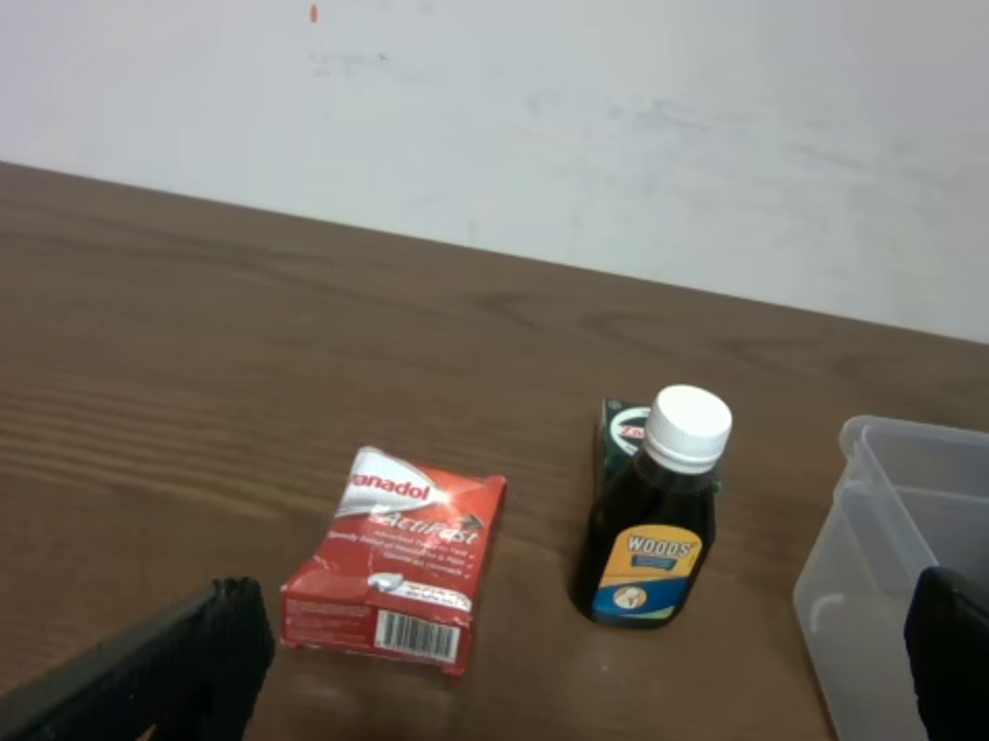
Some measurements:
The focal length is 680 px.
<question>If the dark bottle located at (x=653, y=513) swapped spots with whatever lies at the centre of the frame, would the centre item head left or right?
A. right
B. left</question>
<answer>A. right</answer>
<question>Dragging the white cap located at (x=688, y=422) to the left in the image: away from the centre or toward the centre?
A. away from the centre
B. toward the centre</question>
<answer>B. toward the centre</answer>
